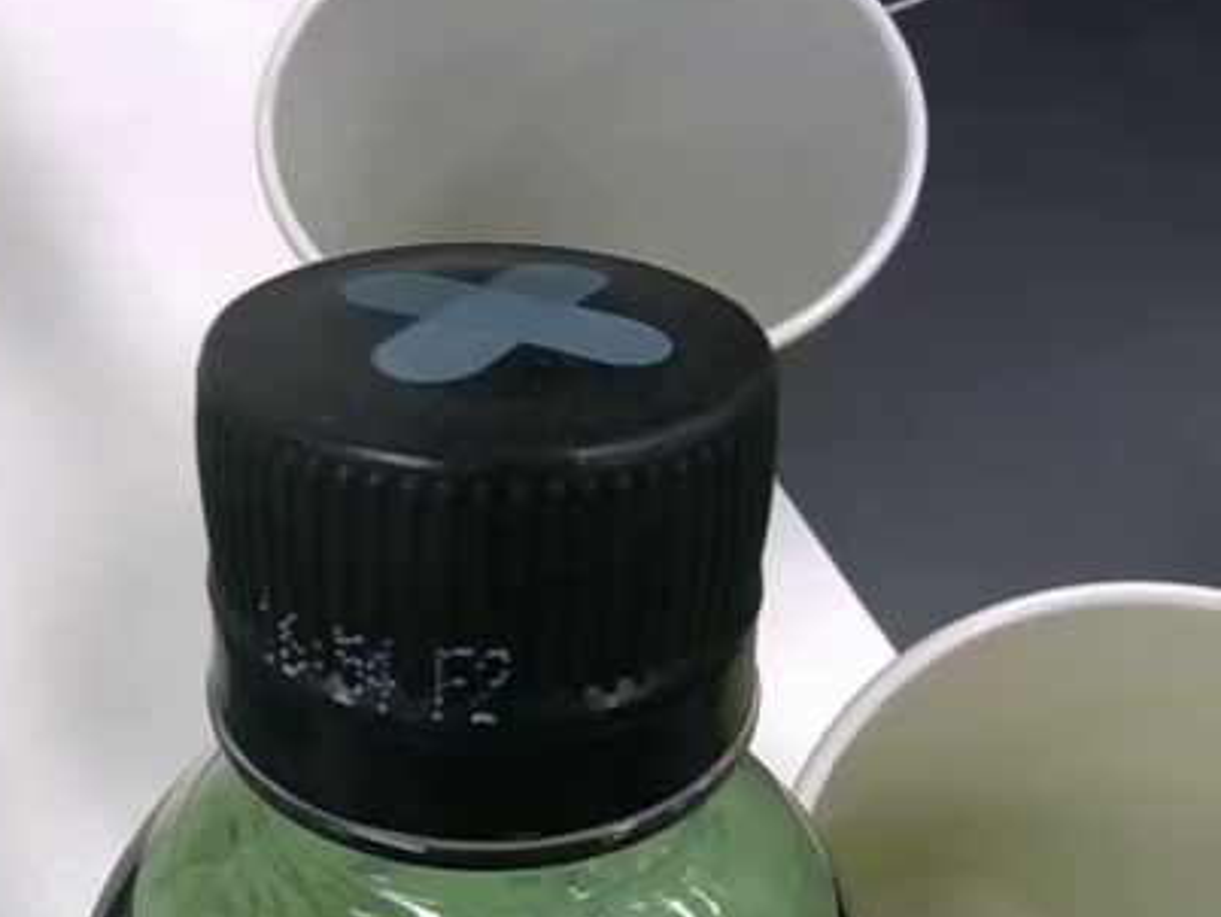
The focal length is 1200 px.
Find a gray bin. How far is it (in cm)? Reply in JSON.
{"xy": [593, 95], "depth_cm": 48.5}
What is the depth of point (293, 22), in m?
0.388
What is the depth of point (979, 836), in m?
0.442
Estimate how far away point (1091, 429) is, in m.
1.390
